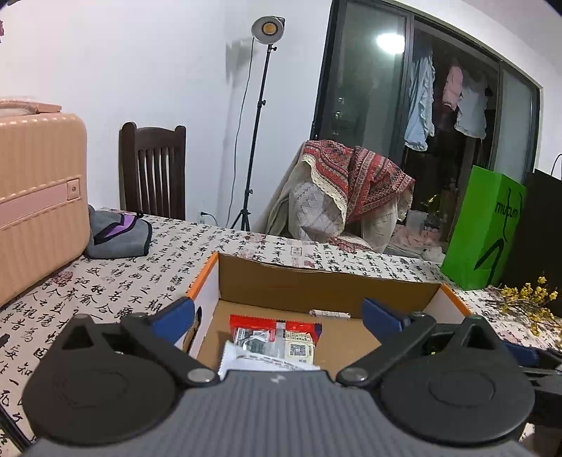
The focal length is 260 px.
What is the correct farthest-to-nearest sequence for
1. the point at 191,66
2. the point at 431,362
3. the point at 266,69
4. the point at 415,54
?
the point at 415,54 > the point at 266,69 > the point at 191,66 > the point at 431,362

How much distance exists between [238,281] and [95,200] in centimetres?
51.9

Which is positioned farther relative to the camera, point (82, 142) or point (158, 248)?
point (158, 248)

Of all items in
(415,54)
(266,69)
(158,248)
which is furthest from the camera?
(415,54)

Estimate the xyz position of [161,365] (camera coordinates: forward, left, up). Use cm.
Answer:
(6.5, 3.4, -3.8)

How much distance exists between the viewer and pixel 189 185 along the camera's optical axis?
50.07 inches

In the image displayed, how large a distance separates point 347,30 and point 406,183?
140.8 centimetres

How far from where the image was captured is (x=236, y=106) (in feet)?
5.242

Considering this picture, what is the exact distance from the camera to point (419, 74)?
6.461ft

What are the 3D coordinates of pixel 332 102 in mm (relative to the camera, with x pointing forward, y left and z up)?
(1721, -386, 958)

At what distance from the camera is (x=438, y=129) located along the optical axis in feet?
8.331

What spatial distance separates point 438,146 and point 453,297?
3.158 m

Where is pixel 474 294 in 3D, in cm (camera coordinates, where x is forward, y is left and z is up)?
(45.5, -43.1, -13.4)

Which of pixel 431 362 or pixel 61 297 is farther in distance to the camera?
pixel 61 297

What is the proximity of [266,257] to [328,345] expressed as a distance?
239 millimetres

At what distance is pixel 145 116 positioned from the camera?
72.2cm

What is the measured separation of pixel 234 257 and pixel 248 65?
163.5 centimetres

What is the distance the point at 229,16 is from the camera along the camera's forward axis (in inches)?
44.45

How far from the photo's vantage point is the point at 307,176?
108.3 cm

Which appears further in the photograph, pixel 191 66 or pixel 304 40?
pixel 304 40

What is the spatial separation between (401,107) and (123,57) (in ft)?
6.030

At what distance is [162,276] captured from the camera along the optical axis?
366 millimetres

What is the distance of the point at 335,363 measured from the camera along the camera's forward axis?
264 mm
